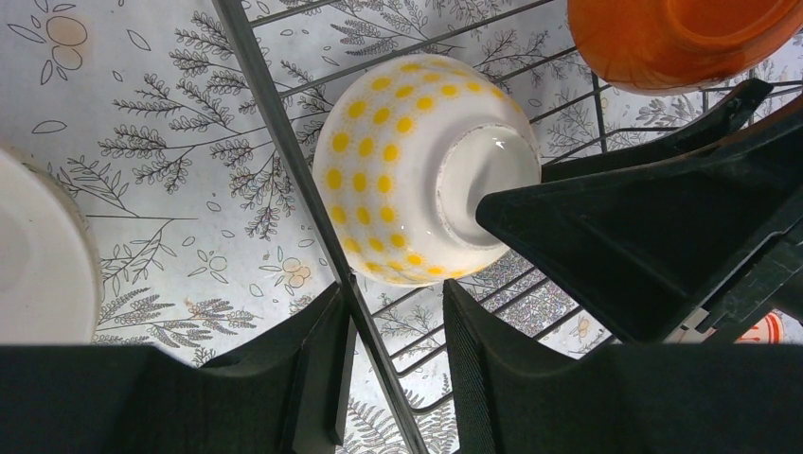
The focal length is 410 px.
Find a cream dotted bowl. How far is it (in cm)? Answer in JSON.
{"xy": [427, 146], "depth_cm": 15.9}
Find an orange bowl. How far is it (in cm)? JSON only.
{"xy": [662, 46], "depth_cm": 19.2}
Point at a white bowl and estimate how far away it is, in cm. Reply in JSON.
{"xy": [43, 283], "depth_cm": 16.4}
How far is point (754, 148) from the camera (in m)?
0.111
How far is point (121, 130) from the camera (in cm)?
17.6
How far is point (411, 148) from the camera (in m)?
0.159
